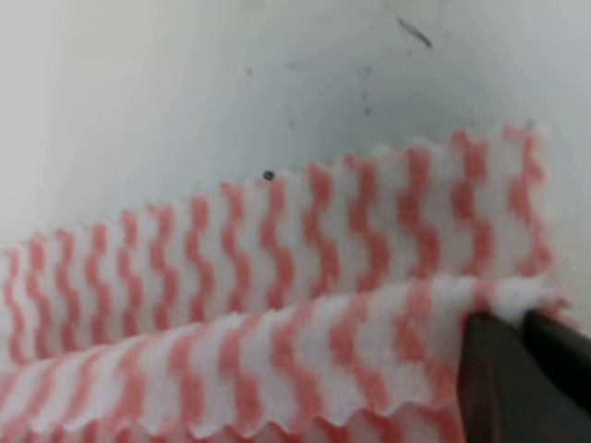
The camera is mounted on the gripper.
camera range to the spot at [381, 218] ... 0.153 m
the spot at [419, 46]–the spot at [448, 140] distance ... 0.031 m
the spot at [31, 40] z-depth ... 0.233 m
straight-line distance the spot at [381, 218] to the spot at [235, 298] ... 0.051 m
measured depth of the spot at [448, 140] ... 0.151 m
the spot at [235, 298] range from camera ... 0.170 m
